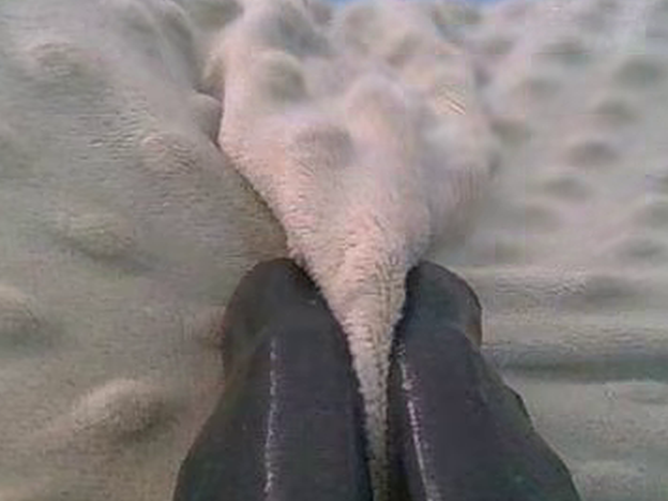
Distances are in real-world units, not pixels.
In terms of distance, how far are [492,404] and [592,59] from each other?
0.123 meters

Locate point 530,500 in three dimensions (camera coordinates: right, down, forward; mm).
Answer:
(16, 20, 62)

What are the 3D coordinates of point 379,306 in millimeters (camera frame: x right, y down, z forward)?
(5, 6, 80)

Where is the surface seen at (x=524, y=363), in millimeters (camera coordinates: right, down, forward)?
(27, 16, 112)

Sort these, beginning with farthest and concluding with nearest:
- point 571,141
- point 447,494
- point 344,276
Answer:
point 571,141, point 344,276, point 447,494

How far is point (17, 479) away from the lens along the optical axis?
7.3 cm

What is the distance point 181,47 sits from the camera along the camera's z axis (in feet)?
0.428

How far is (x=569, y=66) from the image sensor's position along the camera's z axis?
169mm

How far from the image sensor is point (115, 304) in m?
0.091

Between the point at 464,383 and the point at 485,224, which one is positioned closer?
the point at 464,383

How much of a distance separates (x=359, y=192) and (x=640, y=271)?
0.054m

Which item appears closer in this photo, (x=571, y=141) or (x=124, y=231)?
(x=124, y=231)

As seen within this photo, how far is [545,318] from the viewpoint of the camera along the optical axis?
0.382 feet

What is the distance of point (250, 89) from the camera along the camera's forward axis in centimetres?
11.7

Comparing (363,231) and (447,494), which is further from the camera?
(363,231)

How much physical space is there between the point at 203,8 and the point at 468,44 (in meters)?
0.066

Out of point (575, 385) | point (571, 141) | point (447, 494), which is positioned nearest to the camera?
point (447, 494)

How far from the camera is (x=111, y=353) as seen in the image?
0.087m

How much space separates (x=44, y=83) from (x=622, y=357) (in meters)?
0.090

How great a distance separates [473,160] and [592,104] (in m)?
0.039

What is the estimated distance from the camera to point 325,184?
98mm

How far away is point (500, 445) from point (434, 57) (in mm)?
115

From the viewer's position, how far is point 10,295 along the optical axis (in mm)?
84
